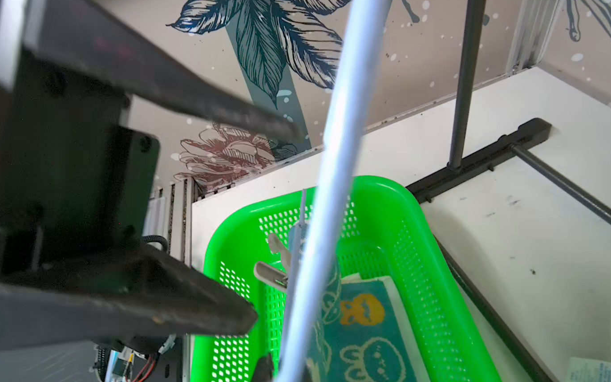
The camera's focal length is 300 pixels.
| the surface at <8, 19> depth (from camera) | 8 cm |
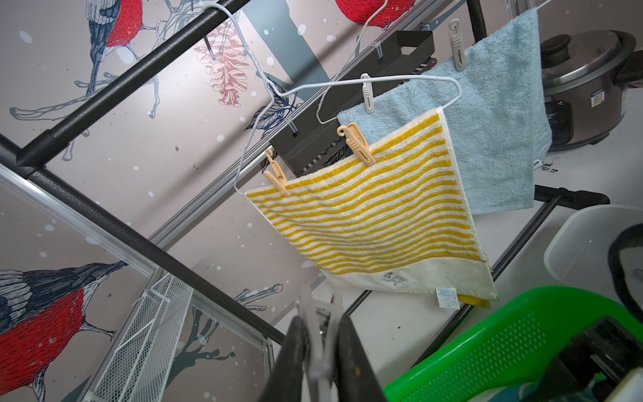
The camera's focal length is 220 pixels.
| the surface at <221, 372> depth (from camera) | 55 cm |
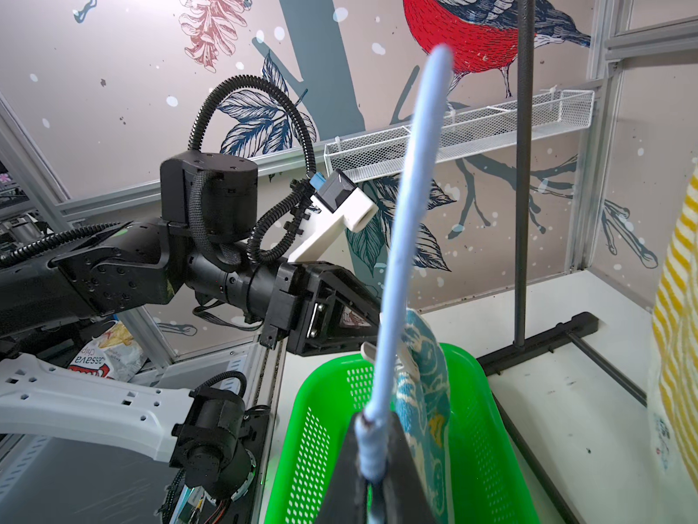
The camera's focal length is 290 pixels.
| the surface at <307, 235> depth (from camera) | 26 cm |
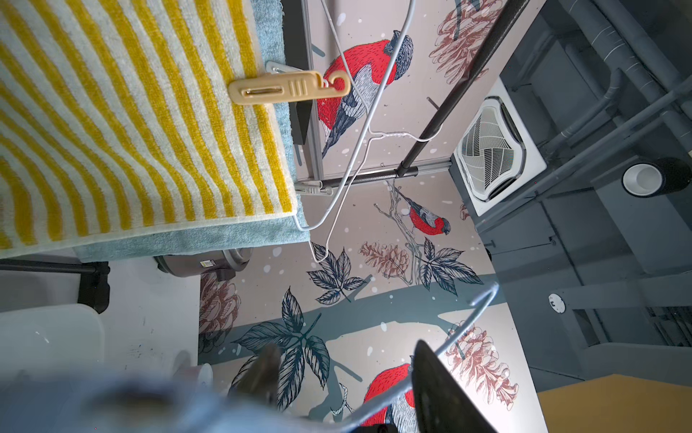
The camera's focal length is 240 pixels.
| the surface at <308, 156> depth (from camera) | 80 cm |
